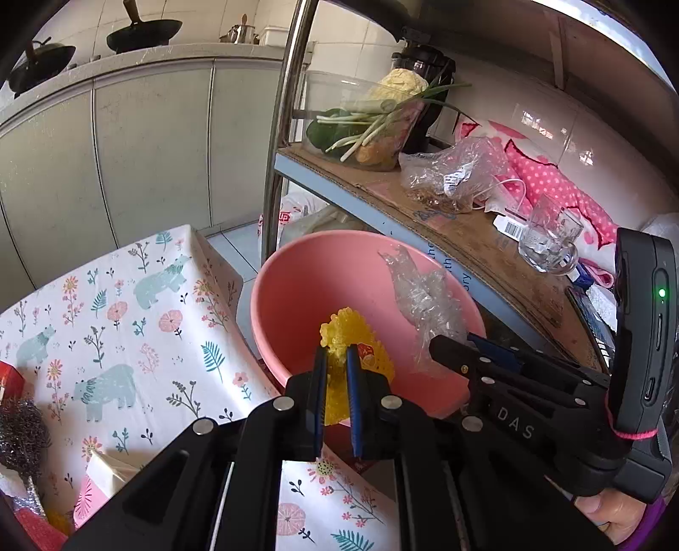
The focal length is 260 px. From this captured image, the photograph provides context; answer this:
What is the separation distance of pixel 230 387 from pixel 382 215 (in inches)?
10.97

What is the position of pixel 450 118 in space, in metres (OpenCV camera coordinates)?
(0.273, -0.411, 0.494)

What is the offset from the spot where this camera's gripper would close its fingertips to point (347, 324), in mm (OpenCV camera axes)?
(6, -15, 7)

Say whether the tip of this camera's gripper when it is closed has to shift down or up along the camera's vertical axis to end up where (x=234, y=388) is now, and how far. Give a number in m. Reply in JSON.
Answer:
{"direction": "down", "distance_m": 0.030}

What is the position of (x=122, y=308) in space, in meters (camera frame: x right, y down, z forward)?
(-0.187, 0.017, 0.171)

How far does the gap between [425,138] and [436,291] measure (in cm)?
47.5

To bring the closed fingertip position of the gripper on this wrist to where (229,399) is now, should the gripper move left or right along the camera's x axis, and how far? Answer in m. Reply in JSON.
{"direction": "left", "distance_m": 0.070}

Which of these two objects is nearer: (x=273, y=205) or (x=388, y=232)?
(x=388, y=232)

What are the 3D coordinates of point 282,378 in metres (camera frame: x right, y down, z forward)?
(-0.035, 0.058, 0.159)

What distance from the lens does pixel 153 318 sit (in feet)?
0.576

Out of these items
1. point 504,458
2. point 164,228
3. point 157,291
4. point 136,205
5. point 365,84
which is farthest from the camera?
point 164,228

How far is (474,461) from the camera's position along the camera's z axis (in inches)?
1.97

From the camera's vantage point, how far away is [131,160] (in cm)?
54.0

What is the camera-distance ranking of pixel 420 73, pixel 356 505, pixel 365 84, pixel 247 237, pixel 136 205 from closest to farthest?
pixel 356 505
pixel 365 84
pixel 420 73
pixel 136 205
pixel 247 237

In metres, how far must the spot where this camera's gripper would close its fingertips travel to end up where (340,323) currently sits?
0.017

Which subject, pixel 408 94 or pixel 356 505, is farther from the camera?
pixel 408 94

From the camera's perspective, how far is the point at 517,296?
0.242 m

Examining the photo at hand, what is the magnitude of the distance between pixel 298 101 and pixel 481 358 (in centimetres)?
50.9

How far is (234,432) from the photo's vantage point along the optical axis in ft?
0.227

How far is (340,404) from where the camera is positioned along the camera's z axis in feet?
0.382

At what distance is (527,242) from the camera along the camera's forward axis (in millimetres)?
286

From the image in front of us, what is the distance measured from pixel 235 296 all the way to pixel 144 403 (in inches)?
8.97

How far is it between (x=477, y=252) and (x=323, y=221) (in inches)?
13.08

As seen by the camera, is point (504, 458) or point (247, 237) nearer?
point (504, 458)

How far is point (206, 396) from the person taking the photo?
14.7cm

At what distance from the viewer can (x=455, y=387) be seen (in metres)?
0.191

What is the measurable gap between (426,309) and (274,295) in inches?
5.24
